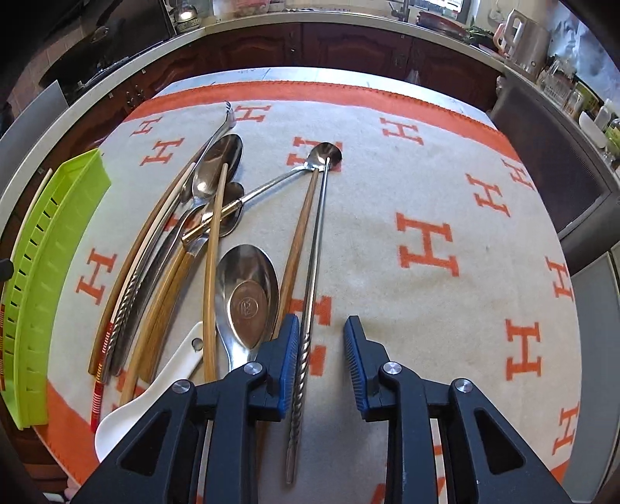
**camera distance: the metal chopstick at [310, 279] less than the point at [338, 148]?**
Yep.

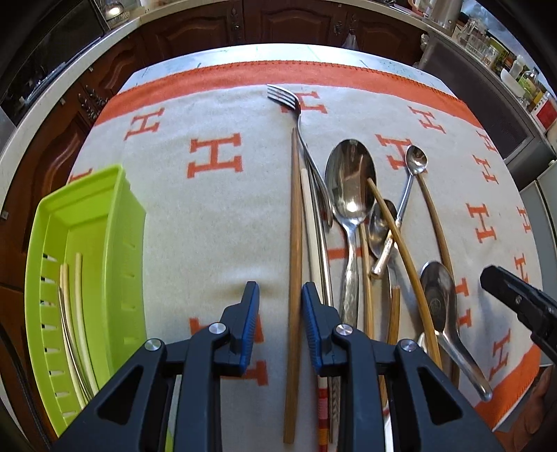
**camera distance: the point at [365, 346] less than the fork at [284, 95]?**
Yep.

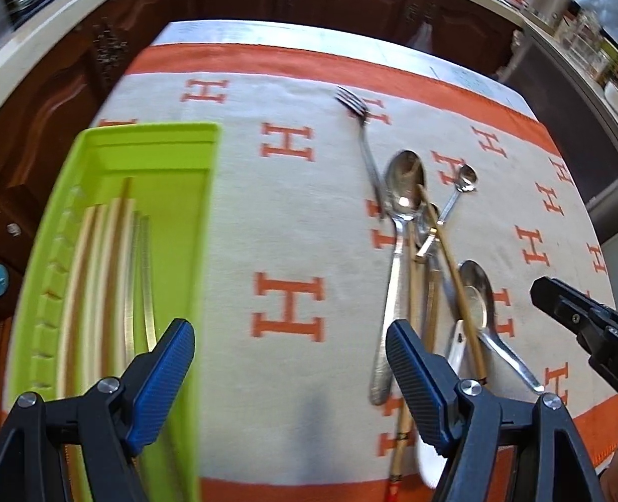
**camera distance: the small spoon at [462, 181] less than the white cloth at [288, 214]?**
Nope.

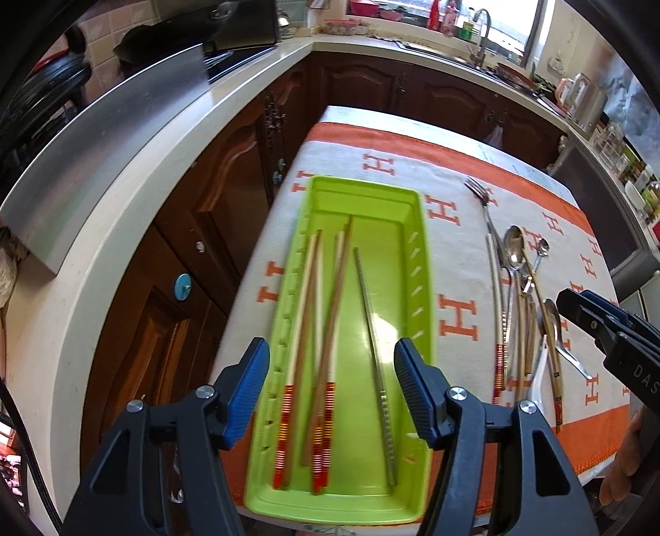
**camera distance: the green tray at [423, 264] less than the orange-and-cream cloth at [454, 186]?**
Yep.

